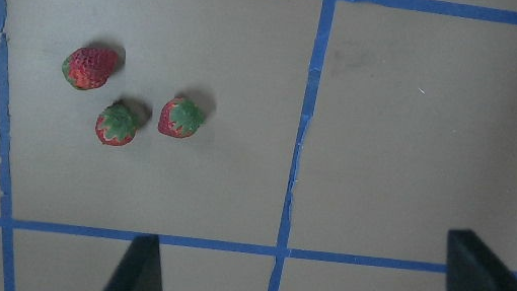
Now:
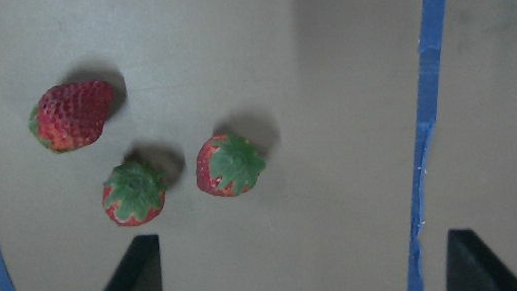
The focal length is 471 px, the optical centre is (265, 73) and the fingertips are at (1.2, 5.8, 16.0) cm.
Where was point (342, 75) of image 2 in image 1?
[261, 76]
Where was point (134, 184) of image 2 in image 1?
[119, 118]
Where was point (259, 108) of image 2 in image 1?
[206, 87]
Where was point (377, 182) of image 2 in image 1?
[272, 148]
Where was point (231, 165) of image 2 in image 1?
[183, 115]
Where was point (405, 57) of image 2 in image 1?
[300, 72]
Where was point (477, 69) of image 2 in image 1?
[341, 88]
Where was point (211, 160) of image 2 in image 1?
[171, 111]
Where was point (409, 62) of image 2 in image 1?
[301, 75]
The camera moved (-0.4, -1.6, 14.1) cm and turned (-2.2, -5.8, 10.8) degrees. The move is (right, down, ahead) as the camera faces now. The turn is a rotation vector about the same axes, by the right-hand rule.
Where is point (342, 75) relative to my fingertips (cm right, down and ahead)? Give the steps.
In image 1: (261, 76)
Lens distortion: small
Corrected for the turn = (261, 76) rotated by (2.2, 5.8, -10.8) degrees = (307, 54)
Disparity in x = 307 - 342 = -35 px
Pixels from centre = 307 - 265 = 42 px
Depth = (focal length × move right - pixels from centre × move ahead) / disparity = (471 × (-0.4) - 42 × 14.1) / (-35) = (-188.4 - 592.2) / (-35) = -780.6 / (-35) = 22.3 cm
Right of the camera = (x - centre x) × depth / focal length = (342 - 265) × 22.3 / 471 = 3.6 cm
Down from the camera = (y - centre y) × depth / focal length = (75 - 73) × 22.3 / 471 = 0.1 cm
From the fingertips = (right, down, depth) - fingertips = (3.6, 0.1, 22.3) - (1.2, 5.8, 16.0) = (2.4, -5.7, 6.3) cm
Between the fingers? no
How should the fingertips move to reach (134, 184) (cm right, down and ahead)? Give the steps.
In image 1: (119, 118)
Lens distortion: small
Corrected for the turn = (119, 118) rotated by (2.2, 5.8, -10.8) degrees = (179, 120)
Disparity in y = 120 - 184 = -64 px
Pixels from centre = 120 - 73 = 47 px
Depth = (focal length × move down - pixels from centre × move ahead) / disparity = (471 × (-1.6) - 47 × 14.1) / (-64) = (-753.6 - 662.7) / (-64) = -1416.3 / (-64) = 22.1 cm
Right of the camera = (x - centre x) × depth / focal length = (134 - 265) × 22.1 / 471 = -6.1 cm
Down from the camera = (y - centre y) × depth / focal length = (184 - 73) × 22.1 / 471 = 5.2 cm
From the fingertips = (right, down, depth) - fingertips = (-6.1, 5.2, 22.1) - (1.2, 5.8, 16.0) = (-7.3, -0.6, 6.1) cm
Between the fingers? no
